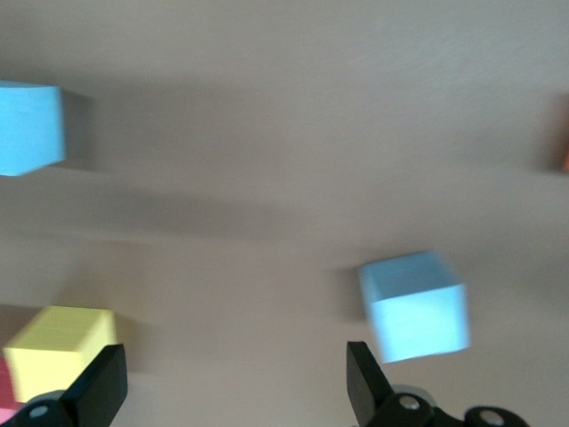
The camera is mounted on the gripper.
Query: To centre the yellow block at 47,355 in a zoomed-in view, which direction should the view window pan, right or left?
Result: left
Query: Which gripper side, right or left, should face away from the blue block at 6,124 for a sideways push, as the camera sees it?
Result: right
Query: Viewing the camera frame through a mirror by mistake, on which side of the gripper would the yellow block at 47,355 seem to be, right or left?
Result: right
